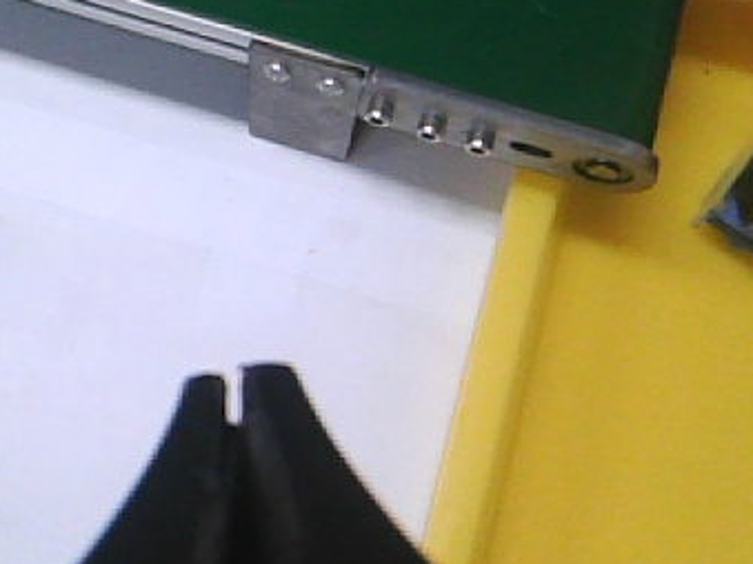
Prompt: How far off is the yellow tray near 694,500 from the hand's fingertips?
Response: 10.0 inches in a straight line.

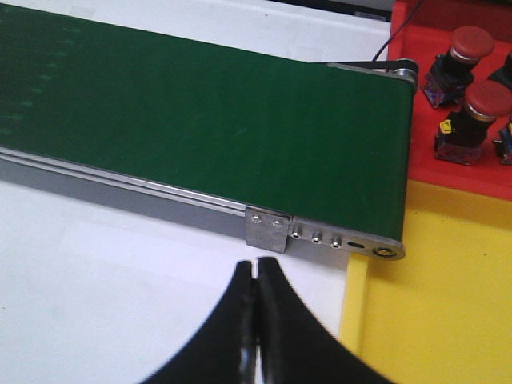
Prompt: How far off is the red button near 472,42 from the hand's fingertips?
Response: 13.6 inches in a straight line.

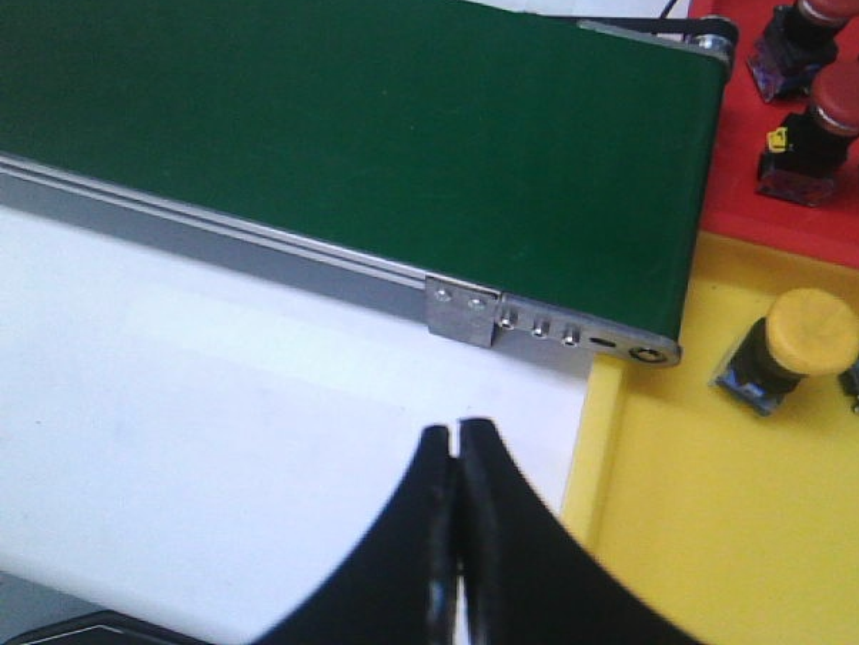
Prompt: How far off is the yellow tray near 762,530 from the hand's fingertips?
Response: 10.6 inches in a straight line.

